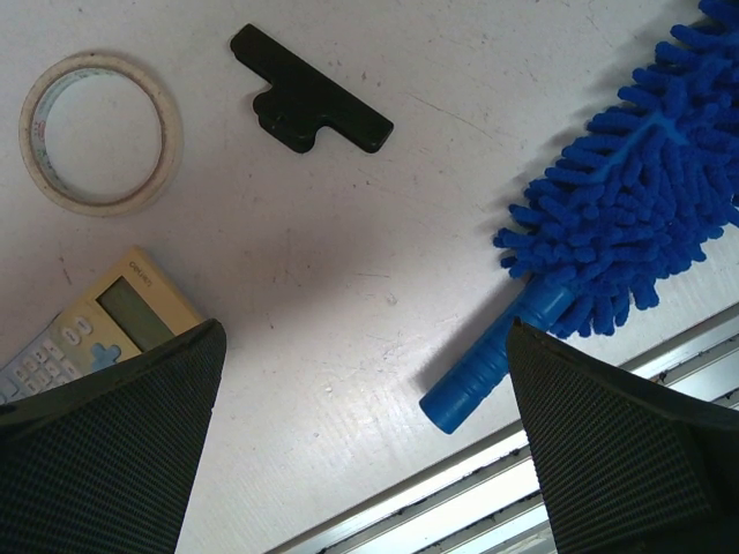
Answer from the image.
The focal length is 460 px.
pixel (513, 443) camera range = 27.4 centimetres
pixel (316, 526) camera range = 28.5 centimetres
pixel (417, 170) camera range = 26.0 centimetres
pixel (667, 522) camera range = 7.3 centimetres
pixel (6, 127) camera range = 26.8 centimetres
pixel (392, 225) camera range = 26.4 centimetres
